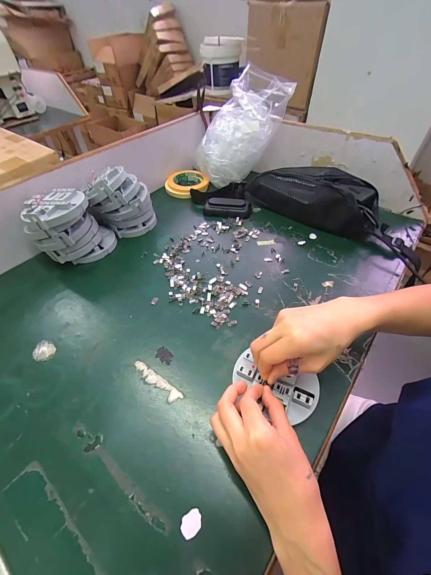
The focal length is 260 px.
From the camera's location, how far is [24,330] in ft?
1.288

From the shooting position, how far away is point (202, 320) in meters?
0.396

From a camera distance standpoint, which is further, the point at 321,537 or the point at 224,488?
the point at 224,488

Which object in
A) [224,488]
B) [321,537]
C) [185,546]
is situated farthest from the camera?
[224,488]

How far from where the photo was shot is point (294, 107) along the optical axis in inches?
50.18

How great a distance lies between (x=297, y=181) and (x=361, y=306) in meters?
0.339

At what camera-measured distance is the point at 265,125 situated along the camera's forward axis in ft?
1.834

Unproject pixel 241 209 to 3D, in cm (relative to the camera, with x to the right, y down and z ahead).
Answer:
(5.8, -17.2, 56.9)

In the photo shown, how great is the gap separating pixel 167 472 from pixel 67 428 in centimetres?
13.0

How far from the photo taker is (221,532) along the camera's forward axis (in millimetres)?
239

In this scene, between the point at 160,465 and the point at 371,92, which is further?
the point at 371,92

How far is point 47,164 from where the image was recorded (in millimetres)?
633

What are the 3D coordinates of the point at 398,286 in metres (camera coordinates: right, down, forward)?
(0.317, -0.001, 0.444)

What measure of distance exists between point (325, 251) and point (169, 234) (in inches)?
12.42

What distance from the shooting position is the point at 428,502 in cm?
18.7

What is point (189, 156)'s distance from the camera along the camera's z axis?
2.301ft

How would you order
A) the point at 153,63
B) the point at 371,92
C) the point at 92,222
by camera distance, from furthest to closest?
the point at 153,63, the point at 371,92, the point at 92,222

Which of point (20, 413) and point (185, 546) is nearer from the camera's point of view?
point (185, 546)

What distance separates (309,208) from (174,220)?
0.947 ft

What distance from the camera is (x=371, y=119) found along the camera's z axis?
132.3cm

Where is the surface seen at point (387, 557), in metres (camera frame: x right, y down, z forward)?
(0.143, 0.224, 0.214)

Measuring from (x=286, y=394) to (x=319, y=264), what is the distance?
0.862 ft

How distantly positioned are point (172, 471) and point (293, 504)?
0.125m
